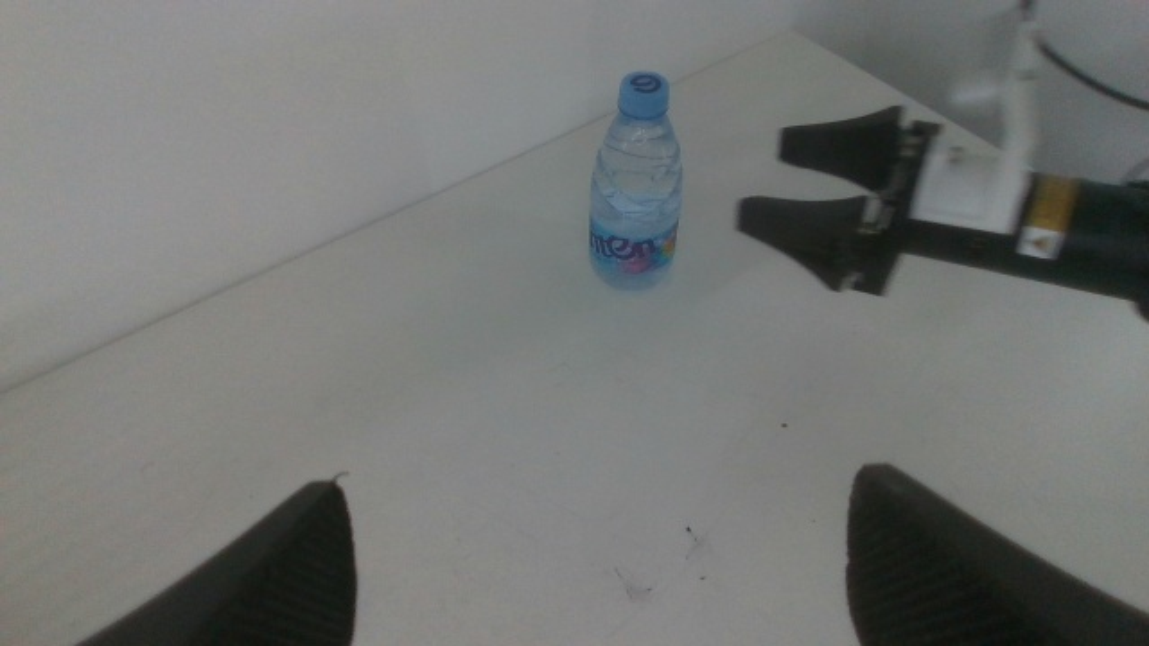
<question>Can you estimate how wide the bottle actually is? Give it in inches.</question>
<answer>about 2.4 in</answer>
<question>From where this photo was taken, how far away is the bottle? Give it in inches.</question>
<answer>about 21.3 in</answer>
